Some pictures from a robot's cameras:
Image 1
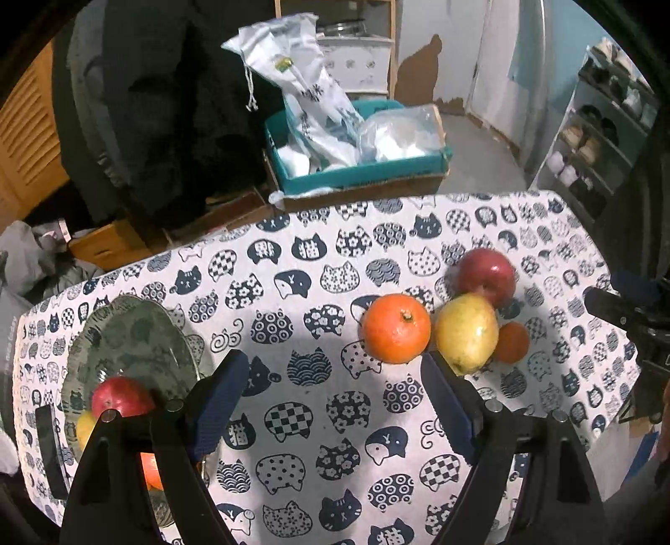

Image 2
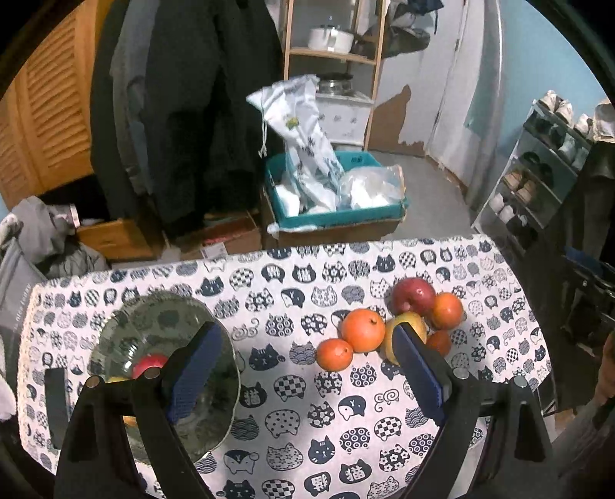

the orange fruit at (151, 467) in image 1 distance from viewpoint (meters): 0.124
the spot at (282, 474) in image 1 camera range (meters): 0.164
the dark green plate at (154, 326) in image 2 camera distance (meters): 0.308
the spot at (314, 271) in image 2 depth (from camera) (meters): 0.388
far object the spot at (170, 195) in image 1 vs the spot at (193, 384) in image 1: spot at (170, 195) in image 1
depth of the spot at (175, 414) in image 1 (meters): 0.064
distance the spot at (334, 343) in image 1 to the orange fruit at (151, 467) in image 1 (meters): 0.205
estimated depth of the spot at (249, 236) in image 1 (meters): 0.280
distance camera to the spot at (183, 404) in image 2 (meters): 0.064
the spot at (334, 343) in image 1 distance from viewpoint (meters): 0.238
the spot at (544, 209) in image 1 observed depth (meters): 0.333
